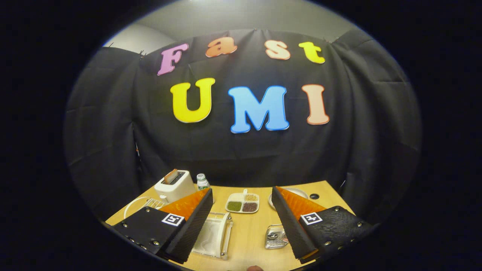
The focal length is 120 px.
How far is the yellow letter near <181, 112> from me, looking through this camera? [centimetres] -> 68.1
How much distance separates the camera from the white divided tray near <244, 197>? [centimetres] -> 56.5
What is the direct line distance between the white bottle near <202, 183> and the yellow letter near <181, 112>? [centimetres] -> 50.4
